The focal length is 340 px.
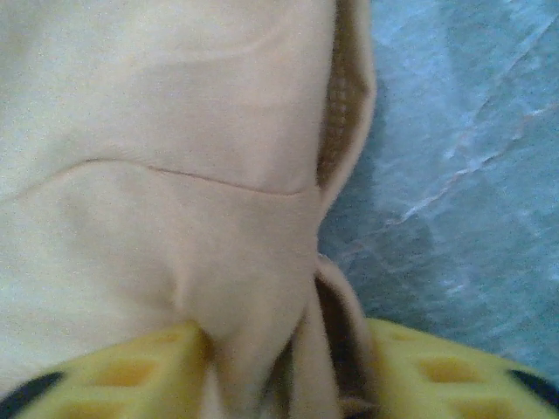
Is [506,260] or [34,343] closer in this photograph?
[506,260]

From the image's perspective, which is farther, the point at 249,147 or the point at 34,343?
the point at 34,343

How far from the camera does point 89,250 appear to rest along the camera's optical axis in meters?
0.098

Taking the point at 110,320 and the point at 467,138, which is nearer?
the point at 467,138

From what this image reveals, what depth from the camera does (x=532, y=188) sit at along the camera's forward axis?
0.267 ft

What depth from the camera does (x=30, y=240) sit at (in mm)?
100

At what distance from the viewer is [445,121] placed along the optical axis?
0.263 ft

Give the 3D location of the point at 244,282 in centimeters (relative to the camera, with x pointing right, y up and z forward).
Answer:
(-0.9, -1.8, 8.0)

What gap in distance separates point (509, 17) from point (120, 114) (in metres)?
0.094

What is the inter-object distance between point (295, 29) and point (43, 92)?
7.0 centimetres

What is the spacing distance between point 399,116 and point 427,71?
0.012 meters

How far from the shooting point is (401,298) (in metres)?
0.092

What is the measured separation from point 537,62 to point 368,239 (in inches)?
2.16

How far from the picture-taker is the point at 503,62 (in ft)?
0.249

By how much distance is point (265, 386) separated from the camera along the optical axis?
0.087 meters

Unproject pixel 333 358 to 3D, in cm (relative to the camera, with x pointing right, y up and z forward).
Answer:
(1.3, -4.1, 9.1)

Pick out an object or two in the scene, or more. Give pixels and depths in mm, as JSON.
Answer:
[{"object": "bare table", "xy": [454, 175], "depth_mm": 83}]

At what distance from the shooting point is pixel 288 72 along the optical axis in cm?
7.7
